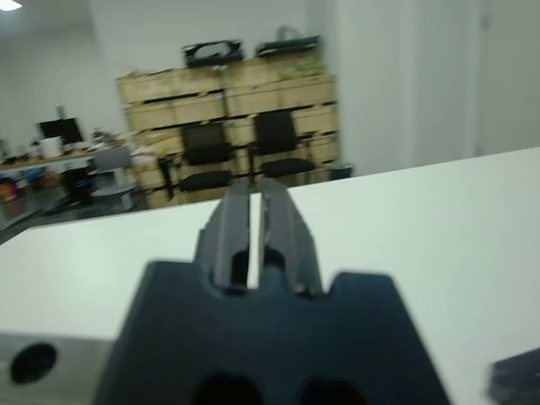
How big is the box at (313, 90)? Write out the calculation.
Real span ≈ 51.0 cm
Edges: (280, 95), (334, 87)
Span in the image = √((334 − 280)² + (95 − 87)²) = 55 px
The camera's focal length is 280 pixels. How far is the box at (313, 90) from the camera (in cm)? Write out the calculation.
Depth = focal length × real span / span in the image = 280 × 51.0 / 55 = 259.6 cm
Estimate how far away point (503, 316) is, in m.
0.241
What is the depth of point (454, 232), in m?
0.386
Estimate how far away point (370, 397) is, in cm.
4.4
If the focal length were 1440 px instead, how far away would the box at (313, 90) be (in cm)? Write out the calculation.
Depth = focal length × real span / span in the image = 1440 × 51.0 / 55 = 1335.3 cm
